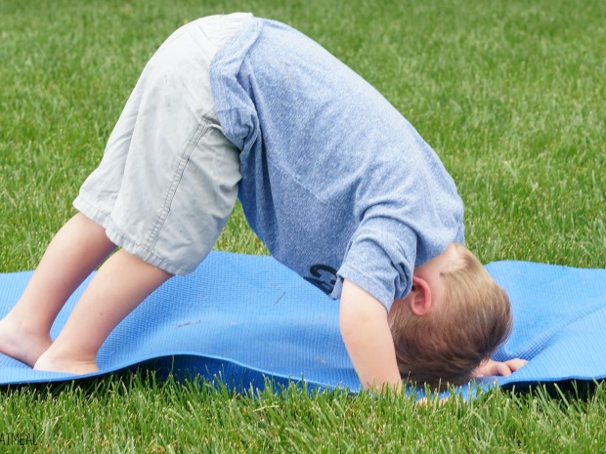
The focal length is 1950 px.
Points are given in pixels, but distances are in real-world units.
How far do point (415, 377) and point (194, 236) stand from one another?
2.05 feet

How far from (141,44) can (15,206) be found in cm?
520

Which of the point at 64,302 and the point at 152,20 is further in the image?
the point at 152,20

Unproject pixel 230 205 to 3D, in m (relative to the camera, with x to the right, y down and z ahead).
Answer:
(-0.17, -0.05, 4.56)

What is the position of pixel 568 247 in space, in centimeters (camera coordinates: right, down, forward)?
(86, 7, 633)

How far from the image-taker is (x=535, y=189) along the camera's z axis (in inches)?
281

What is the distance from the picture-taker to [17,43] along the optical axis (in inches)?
450

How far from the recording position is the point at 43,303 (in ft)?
16.0

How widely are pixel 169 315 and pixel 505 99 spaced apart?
183 inches

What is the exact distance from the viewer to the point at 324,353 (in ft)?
16.5

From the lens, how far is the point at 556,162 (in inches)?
307

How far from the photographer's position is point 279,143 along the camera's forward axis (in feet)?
14.6

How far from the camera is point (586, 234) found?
6441mm

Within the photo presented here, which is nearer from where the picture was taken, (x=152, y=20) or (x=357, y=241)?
(x=357, y=241)

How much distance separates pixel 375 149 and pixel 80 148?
375 cm

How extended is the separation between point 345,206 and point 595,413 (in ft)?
2.56

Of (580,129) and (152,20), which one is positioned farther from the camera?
(152,20)

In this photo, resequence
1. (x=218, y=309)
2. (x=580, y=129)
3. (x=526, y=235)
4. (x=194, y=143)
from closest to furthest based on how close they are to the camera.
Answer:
(x=194, y=143), (x=218, y=309), (x=526, y=235), (x=580, y=129)

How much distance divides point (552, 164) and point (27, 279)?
2.77 m

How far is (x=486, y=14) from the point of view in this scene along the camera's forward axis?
14380 millimetres

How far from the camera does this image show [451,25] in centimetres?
1345

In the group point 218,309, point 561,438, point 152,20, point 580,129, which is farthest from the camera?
point 152,20

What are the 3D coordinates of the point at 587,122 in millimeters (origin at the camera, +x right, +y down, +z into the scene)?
(1287, -473, 8820)
